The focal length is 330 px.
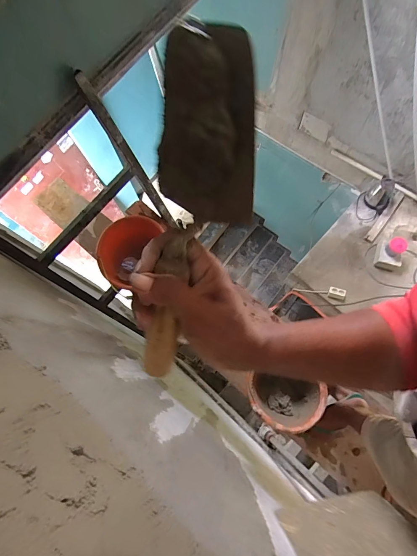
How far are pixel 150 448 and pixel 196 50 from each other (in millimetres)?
664

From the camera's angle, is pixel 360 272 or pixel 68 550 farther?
pixel 360 272

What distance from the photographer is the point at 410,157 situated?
217.7 centimetres

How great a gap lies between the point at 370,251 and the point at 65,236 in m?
2.019

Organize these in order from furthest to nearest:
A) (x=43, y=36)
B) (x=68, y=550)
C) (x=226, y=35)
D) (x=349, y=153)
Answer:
(x=349, y=153) > (x=43, y=36) > (x=68, y=550) > (x=226, y=35)

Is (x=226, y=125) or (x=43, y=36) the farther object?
(x=43, y=36)

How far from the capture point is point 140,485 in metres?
0.494

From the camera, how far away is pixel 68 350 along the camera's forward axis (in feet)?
2.565

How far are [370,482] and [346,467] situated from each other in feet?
0.272

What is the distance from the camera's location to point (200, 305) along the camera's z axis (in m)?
0.261

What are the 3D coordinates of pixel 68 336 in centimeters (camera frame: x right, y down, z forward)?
(-37.0, 15.5, 86.3)

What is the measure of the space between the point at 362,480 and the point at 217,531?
0.777 m

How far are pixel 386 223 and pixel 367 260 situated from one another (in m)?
0.309

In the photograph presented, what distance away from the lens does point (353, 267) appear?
228.3cm

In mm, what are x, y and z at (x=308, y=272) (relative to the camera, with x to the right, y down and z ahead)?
(696, -40, 2278)

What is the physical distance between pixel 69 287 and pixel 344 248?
6.104ft

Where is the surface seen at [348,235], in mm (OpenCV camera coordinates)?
(985, -300, 2297)

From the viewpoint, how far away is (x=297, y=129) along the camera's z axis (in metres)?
2.597

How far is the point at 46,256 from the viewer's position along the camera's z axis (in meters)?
1.137

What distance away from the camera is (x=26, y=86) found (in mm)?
947

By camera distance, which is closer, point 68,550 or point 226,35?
point 226,35

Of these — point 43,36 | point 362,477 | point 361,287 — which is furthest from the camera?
point 361,287

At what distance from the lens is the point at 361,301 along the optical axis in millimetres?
2250
